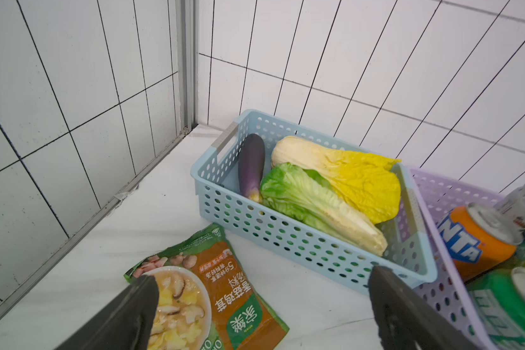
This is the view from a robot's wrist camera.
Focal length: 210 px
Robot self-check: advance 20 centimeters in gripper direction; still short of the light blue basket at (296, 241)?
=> Nope.
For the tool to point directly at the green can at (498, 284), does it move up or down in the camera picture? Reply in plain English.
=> In the wrist camera frame, the gripper points at the green can at (498, 284) by going down.
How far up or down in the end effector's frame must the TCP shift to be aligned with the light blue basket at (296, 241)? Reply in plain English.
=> For the arm to point straight at the light blue basket at (296, 241), its up/down shift in the gripper's own frame is 10.2 centimeters down.
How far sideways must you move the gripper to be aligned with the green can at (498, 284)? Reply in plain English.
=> Relative to the jaws, the side-to-side position of the green can at (498, 284) is 25.4 centimeters to the right.
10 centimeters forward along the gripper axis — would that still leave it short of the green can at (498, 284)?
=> Nope.
